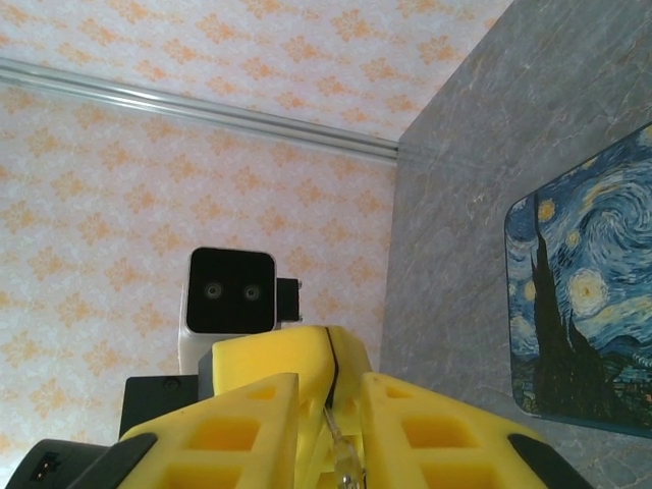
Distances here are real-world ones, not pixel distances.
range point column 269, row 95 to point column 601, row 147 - 56.8 cm
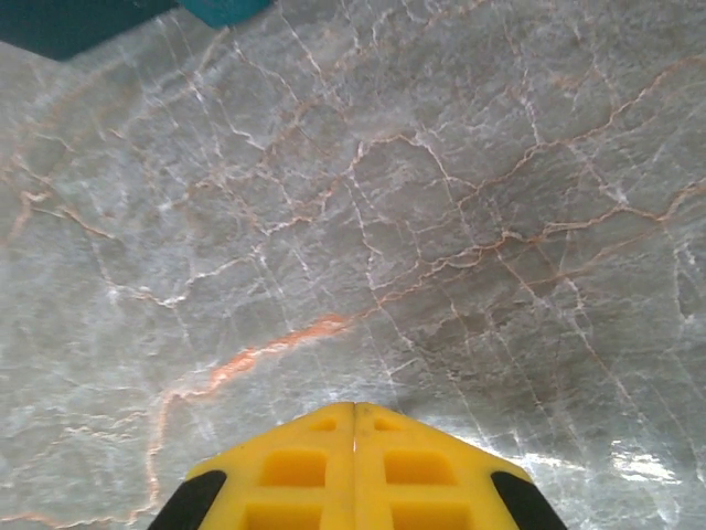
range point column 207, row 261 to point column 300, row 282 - 3.3 cm
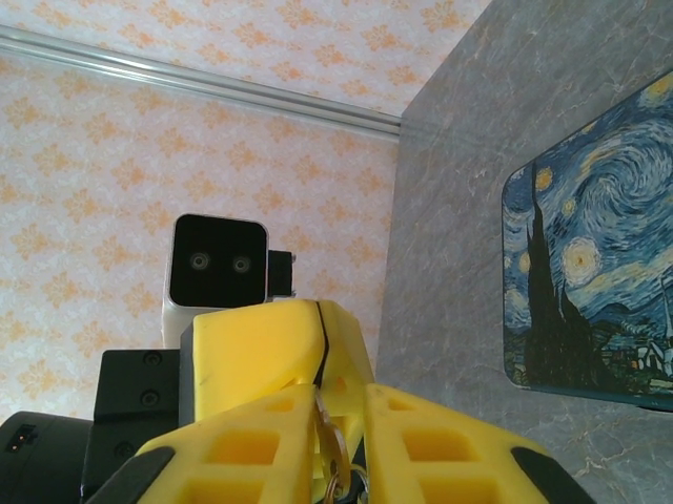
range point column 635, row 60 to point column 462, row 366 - 29.7 cm
